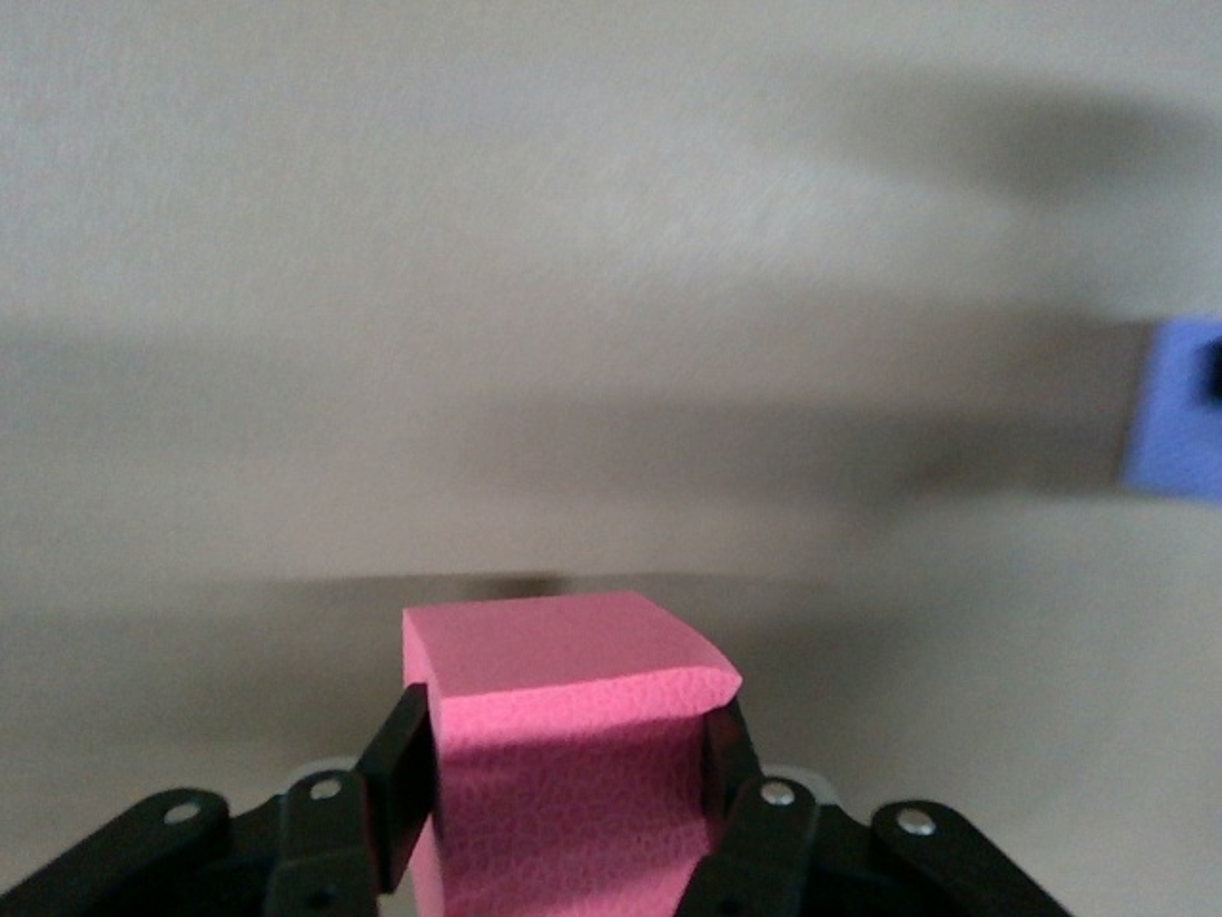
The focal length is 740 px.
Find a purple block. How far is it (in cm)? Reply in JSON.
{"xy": [1173, 449], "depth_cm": 26.7}
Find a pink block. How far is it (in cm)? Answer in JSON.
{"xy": [569, 702], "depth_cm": 13.0}
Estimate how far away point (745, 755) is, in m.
0.13
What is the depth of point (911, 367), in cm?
23.3
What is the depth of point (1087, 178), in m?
0.23
